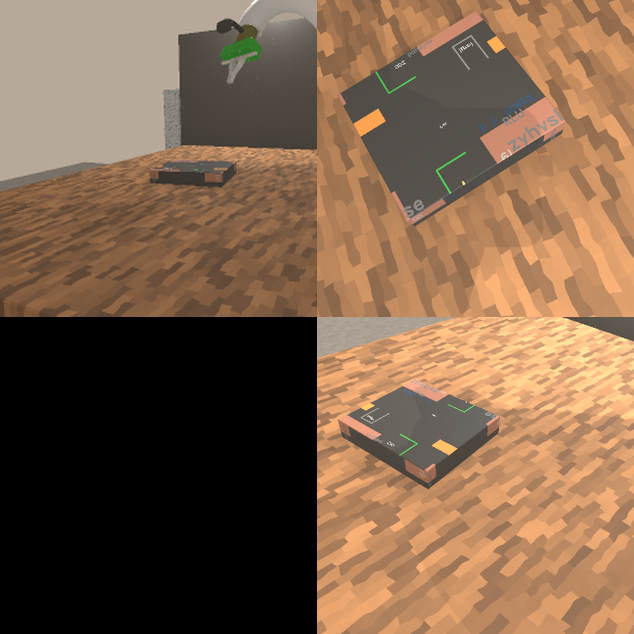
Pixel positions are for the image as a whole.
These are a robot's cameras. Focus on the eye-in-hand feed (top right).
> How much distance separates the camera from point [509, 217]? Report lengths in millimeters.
342 millimeters from the camera.
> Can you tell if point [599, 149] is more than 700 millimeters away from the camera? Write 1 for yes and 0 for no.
0
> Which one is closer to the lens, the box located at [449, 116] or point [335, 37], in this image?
Looks like the box located at [449, 116].
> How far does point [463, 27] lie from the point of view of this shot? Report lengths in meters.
Close to 0.377 meters.
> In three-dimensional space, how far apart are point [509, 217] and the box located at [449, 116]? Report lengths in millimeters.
Around 104 millimeters.
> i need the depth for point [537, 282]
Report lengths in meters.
Maybe 0.322 meters.
